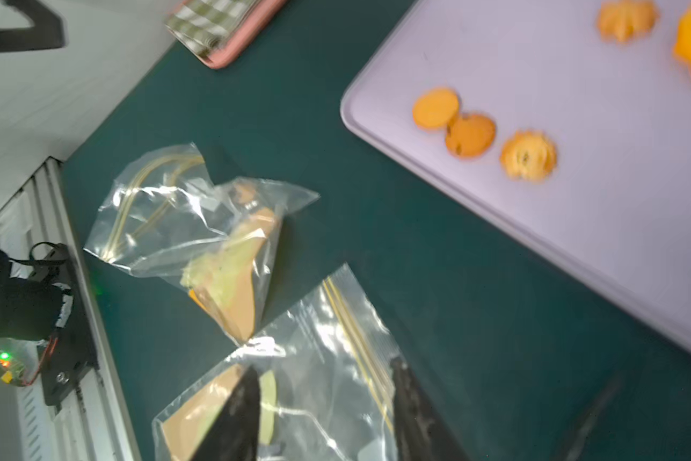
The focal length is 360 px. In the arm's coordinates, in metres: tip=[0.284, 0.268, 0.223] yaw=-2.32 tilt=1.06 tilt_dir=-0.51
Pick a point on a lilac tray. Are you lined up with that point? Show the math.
Lilac tray: pixel (675, 210)
Going straight down, the gripper lands at: (435, 411)
Error right in the image ≈ 0.178 m
Error up in the image ≈ 0.110 m
Image right, in the arm's axes = (cos(yaw), sin(yaw)) = (cos(-2.32), sin(-2.32)) = (-0.681, -0.732)
Image up, in the arm's axes = (-sin(yaw), cos(yaw)) = (0.732, -0.681)
Move = error right * image right + error up * image up = 0.178 * (-0.681, -0.732) + 0.110 * (0.732, -0.681) = (-0.041, -0.205) m
Target = tip + move = (0.284, 0.268) + (-0.041, -0.205) = (0.243, 0.063) m
Length of the move = sqrt((-0.041)^2 + (-0.205)^2) = 0.209 m
Lined up (within 0.02 m)? 0.209 >= 0.02, so no
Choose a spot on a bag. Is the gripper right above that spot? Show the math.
Bag: pixel (181, 230)
Going straight down, the gripper lands at: (435, 411)
Error right in the image ≈ -0.229 m
Error up in the image ≈ 0.153 m
Image right, in the arm's axes = (cos(yaw), sin(yaw)) = (cos(-2.32), sin(-2.32)) = (-0.681, -0.732)
Image up, in the arm's axes = (-sin(yaw), cos(yaw)) = (0.732, -0.681)
Move = error right * image right + error up * image up = -0.229 * (-0.681, -0.732) + 0.153 * (0.732, -0.681) = (0.268, 0.063) m
Target = tip + move = (0.284, 0.268) + (0.268, 0.063) = (0.552, 0.331) m
Length of the move = sqrt(0.268^2 + 0.063^2) = 0.275 m
Lined up (within 0.02 m)? 0.275 >= 0.02, so no
